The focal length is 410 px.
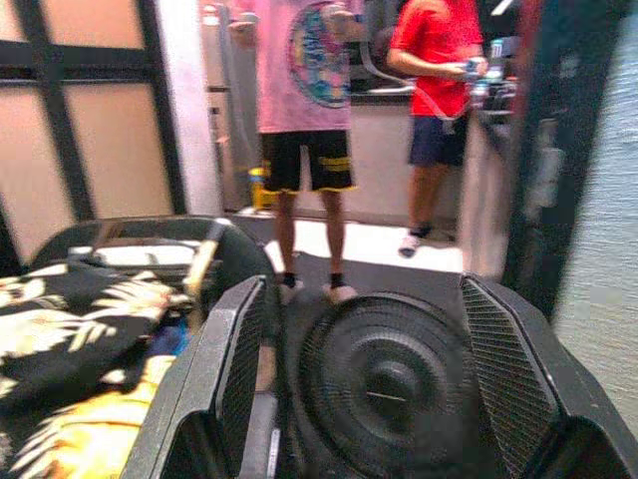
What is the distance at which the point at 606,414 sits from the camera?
2.59 inches

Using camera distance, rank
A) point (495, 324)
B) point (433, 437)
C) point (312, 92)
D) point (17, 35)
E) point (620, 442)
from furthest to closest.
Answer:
point (312, 92) > point (17, 35) > point (433, 437) > point (495, 324) > point (620, 442)

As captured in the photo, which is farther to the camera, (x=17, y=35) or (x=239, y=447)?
(x=17, y=35)

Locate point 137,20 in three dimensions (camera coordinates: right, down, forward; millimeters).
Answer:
(-508, -601, 1148)

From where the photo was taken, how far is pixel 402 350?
639 millimetres

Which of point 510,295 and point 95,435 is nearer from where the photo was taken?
point 510,295

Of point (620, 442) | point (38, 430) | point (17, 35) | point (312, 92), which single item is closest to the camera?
point (620, 442)

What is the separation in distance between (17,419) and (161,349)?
129 millimetres

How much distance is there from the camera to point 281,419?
2.115 ft

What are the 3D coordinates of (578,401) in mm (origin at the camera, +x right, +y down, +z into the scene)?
(44, 28, 68)

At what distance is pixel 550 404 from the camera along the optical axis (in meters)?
0.068

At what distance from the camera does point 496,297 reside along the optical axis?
9.3cm

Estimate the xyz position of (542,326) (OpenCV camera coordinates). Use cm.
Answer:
(4.6, 1.9, 8.3)

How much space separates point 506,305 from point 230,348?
0.196 ft

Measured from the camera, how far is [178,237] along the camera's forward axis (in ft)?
2.136

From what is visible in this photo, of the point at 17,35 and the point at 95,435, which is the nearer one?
the point at 95,435

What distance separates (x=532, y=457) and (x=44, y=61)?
3.822 ft

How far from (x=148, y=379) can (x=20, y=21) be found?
91.7 cm

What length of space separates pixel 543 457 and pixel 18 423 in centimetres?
39.4

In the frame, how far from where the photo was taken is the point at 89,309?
42.4cm

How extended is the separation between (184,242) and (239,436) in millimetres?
590

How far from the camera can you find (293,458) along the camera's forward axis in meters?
0.637

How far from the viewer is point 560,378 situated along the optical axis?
7.1cm
